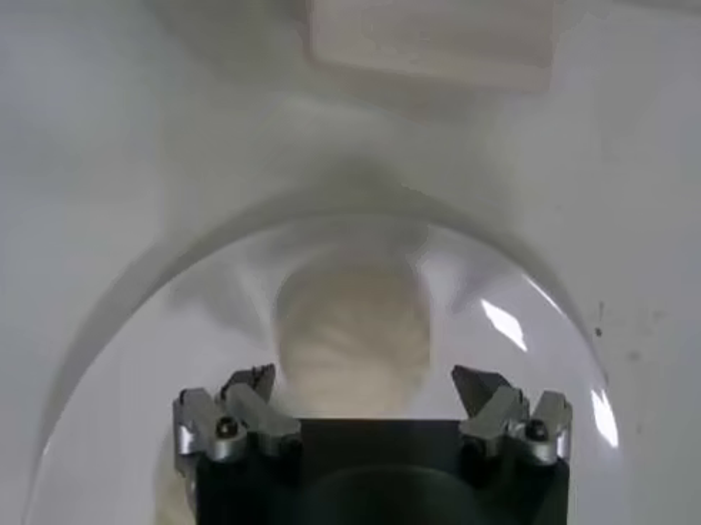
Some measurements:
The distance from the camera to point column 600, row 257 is 0.31 m.
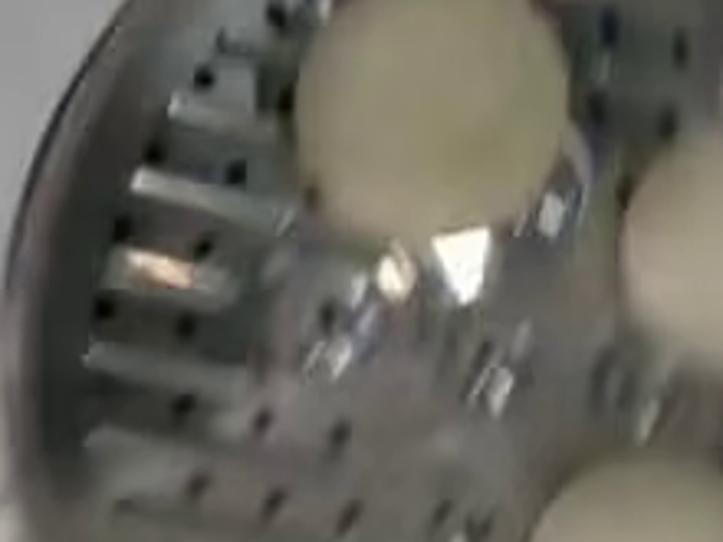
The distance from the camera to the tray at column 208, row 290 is 0.31 m.
